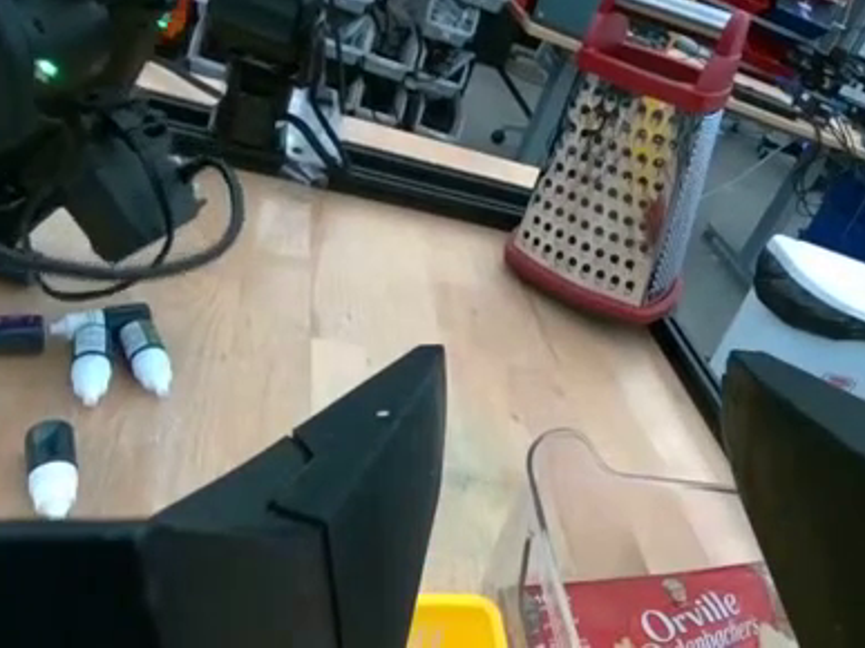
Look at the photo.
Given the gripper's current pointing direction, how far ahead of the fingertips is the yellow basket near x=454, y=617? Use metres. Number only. 0.111
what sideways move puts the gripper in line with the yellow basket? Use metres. 0.032 to the left
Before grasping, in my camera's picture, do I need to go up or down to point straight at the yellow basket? down
